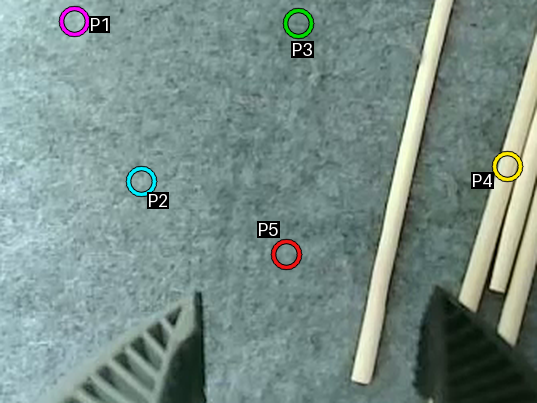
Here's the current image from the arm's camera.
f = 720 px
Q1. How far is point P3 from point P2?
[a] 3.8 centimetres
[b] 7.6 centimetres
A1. [b]

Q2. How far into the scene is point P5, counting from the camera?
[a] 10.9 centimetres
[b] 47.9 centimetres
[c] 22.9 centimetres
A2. [c]

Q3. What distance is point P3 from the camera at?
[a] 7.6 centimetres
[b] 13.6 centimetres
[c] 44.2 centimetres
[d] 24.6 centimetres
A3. [d]

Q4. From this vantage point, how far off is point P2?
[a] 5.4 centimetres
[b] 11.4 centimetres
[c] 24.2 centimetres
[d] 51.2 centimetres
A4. [c]

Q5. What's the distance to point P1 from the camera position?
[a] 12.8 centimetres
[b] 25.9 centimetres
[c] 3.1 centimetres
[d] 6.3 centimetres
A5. [b]

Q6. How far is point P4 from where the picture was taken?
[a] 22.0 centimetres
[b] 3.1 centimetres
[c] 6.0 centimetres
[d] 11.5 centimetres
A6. [a]

